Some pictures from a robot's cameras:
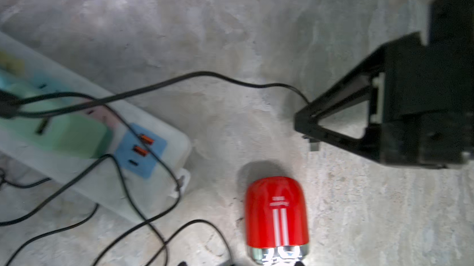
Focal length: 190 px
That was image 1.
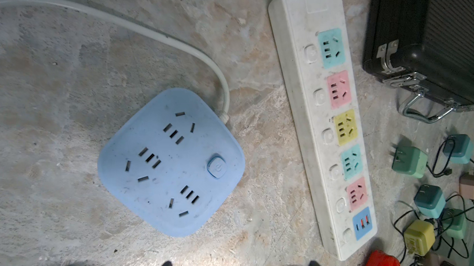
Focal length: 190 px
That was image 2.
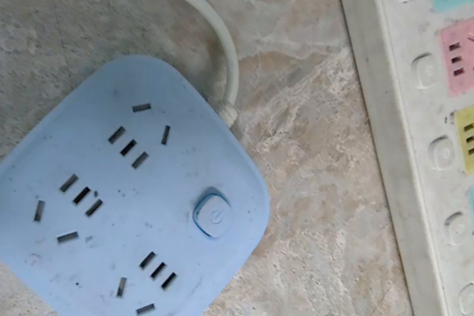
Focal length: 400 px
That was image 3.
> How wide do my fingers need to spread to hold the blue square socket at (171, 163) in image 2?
97mm.
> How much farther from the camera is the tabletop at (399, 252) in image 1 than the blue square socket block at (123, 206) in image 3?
40mm.
